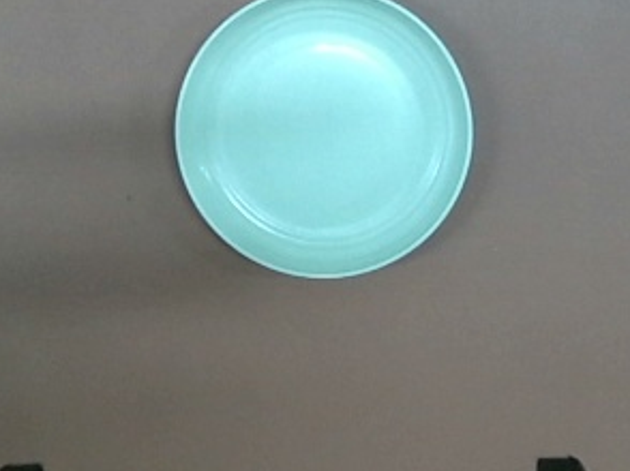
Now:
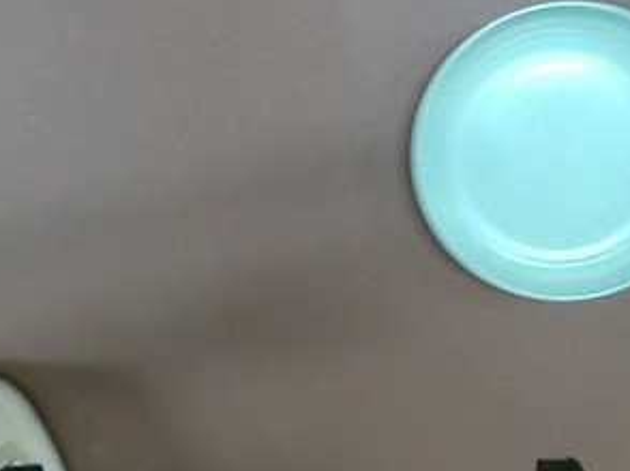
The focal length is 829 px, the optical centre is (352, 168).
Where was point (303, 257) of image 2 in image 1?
[60, 200]
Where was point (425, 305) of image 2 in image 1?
[176, 263]
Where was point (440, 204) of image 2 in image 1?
[200, 169]
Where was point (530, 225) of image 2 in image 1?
[285, 200]
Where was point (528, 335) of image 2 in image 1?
[273, 305]
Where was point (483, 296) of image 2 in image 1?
[234, 262]
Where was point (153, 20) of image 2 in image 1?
out of view
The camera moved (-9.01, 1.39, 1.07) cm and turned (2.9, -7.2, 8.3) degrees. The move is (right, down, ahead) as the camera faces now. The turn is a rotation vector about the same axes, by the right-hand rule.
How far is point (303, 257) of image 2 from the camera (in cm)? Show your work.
In image 1: (60, 200)
Lens distortion: small
With the camera's turn undone = (60, 200) rotated by (-2.9, 7.2, -8.3) degrees = (182, 273)
Parallax in x = 182 − 303 = -121 px
Pixels from centre = 182 − 352 = -170 px
Depth = (focal length × move right − pixels from centre × move ahead) / parallax = (829 × (-9.01) − (-170) × 1.07) / (-121) = (-7469.29 − (-181.9)) / (-121) = -7287.39 / (-121) = 60.2 cm
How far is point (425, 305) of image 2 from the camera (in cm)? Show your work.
In image 1: (176, 263)
Lens distortion: small
With the camera's turn undone = (176, 263) rotated by (-2.9, 7.2, -8.3) degrees = (300, 320)
Parallax in x = 300 − 425 = -125 px
Pixels from centre = 300 − 352 = -52 px
Depth = (focal length × move right − pixels from centre × move ahead) / parallax = (829 × (-9.01) − (-52) × 1.07) / (-125) = (-7469.29 − (-55.64)) / (-125) = -7413.65 / (-125) = 59.3 cm
